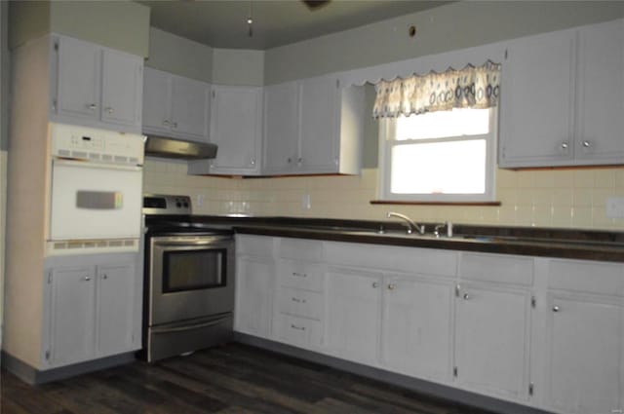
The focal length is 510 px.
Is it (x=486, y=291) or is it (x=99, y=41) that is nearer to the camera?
(x=486, y=291)

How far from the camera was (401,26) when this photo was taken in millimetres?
3740

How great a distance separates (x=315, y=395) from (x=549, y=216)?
187 cm

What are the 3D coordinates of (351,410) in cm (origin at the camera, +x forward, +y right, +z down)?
(284, 22, 113)

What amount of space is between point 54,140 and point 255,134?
185cm

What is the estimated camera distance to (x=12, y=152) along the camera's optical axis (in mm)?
3512

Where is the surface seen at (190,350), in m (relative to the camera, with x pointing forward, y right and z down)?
(3.84, -0.91, 1.07)

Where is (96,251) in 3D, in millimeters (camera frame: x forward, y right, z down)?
(3396, -1429, 297)

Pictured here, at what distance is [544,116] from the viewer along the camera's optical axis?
10.1 ft

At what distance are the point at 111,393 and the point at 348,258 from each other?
65.8 inches

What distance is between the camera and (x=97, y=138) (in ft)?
11.1

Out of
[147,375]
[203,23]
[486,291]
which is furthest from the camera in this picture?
[203,23]

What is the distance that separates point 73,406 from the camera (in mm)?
2820

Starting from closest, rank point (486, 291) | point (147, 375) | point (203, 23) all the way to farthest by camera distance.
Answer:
point (486, 291), point (147, 375), point (203, 23)

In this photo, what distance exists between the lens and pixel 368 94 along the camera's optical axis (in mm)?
4273

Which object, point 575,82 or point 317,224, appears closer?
point 575,82

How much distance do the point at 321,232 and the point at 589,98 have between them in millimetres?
1858

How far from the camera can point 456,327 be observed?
9.70 feet

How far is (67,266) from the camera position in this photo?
3264mm

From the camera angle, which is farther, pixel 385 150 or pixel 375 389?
pixel 385 150

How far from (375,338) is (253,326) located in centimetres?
114

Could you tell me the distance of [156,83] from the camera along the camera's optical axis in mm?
4176

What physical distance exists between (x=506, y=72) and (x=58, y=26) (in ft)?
9.24
